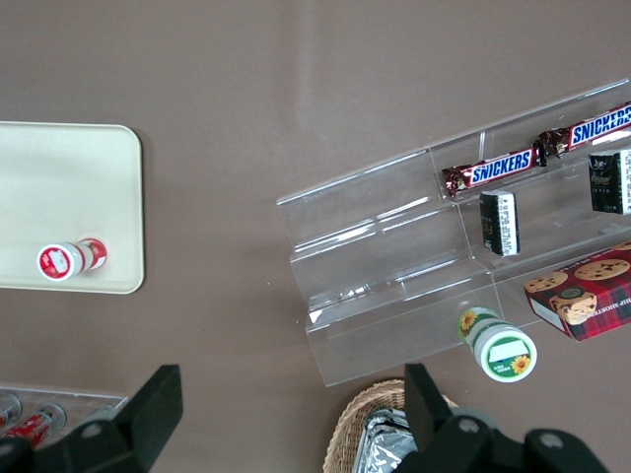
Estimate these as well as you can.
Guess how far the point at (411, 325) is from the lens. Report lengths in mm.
506 millimeters.
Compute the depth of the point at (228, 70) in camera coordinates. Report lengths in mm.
566 millimeters.
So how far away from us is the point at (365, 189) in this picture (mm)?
578 millimeters.
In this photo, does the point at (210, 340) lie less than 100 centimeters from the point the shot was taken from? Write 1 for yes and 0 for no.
1
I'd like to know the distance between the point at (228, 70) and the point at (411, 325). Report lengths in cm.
43.9 centimeters.
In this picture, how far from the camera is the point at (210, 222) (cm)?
60.0 centimeters.
